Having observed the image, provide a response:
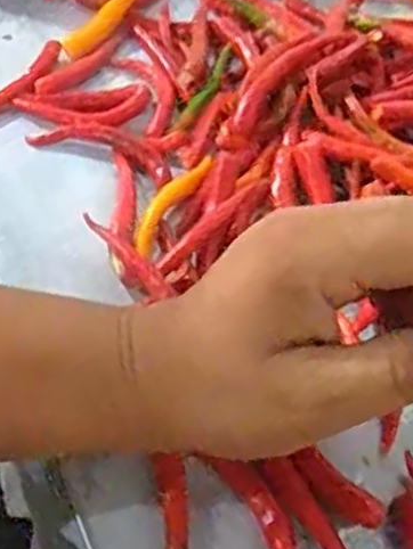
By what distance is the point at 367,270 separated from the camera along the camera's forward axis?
221mm

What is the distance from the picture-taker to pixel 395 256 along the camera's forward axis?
22.0 cm

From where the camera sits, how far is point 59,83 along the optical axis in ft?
1.262

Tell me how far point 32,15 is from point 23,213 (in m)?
0.145

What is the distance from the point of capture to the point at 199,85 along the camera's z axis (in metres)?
0.388

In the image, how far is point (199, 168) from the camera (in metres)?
0.361

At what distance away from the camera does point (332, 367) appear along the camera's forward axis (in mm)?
223

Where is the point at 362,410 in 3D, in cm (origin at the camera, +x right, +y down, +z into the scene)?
(4.2, 3.8, 22.6)

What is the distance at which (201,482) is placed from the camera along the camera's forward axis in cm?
27.5

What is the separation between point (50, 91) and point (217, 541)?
8.92 inches

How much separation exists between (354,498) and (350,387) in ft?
0.234

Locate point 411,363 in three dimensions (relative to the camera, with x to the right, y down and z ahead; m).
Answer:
(0.055, 0.024, 0.224)

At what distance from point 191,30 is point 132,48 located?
1.27 inches

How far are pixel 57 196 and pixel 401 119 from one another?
0.543ft

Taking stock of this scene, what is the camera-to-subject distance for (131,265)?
0.313 meters

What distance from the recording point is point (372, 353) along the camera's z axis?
0.226 meters

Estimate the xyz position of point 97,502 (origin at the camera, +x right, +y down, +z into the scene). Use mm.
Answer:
(-38, 79, 269)
